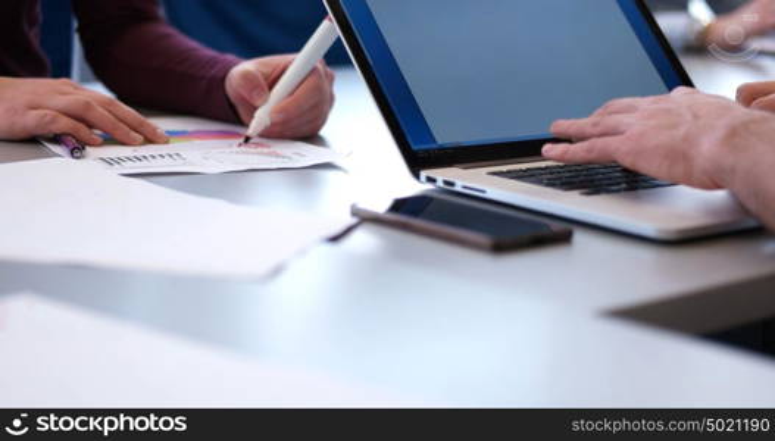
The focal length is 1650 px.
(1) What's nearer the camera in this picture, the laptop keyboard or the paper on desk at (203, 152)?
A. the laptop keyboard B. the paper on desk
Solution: A
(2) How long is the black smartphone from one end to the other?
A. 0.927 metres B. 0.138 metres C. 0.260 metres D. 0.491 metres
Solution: B
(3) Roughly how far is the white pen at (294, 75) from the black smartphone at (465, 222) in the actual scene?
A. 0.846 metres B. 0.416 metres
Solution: B
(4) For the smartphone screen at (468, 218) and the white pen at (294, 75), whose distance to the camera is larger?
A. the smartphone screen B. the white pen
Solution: B
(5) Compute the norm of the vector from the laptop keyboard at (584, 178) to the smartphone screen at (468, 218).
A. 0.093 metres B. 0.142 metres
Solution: B
